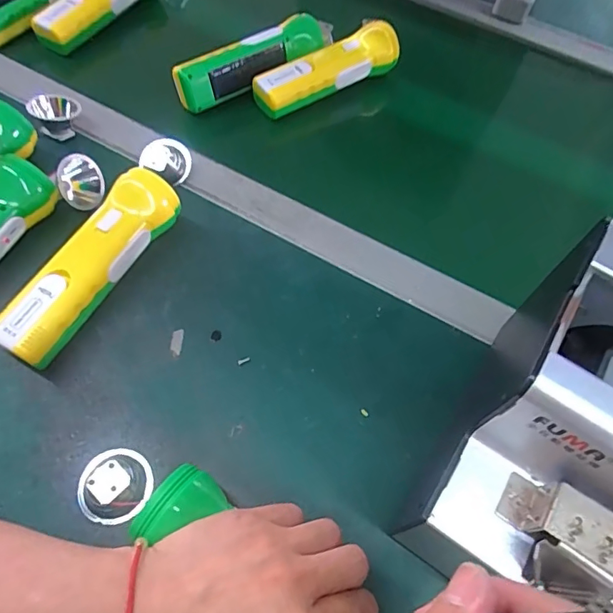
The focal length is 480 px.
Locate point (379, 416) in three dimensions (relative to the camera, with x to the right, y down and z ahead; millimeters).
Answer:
(52, 78, 345)

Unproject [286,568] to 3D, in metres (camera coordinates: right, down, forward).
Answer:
(-0.010, 0.124, 0.230)

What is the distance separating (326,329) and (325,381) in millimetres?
42

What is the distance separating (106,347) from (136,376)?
0.032m

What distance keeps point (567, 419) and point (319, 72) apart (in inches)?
16.17

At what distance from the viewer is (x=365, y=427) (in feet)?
1.115

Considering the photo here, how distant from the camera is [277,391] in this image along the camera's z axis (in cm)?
34.8

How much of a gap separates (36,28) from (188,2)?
219mm

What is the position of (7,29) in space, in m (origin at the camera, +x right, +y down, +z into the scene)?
(-0.315, -0.291, 0.509)

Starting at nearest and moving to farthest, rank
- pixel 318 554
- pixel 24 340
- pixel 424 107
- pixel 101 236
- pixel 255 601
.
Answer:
pixel 255 601
pixel 318 554
pixel 24 340
pixel 101 236
pixel 424 107

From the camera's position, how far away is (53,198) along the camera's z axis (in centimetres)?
39.0

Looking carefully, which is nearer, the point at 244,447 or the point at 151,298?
the point at 244,447

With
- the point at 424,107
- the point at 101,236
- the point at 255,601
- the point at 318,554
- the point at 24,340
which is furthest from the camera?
the point at 424,107

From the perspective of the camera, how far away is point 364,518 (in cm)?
30.9

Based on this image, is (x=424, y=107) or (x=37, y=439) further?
(x=424, y=107)

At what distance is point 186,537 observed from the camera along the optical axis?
0.245 meters

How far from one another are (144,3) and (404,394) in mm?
545

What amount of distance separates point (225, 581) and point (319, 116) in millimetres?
471

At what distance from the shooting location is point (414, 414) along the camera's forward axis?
349 millimetres

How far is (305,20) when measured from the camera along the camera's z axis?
1.710 ft

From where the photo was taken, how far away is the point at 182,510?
269mm

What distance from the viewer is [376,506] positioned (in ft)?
1.030

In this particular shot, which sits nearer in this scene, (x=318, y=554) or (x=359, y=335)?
(x=318, y=554)
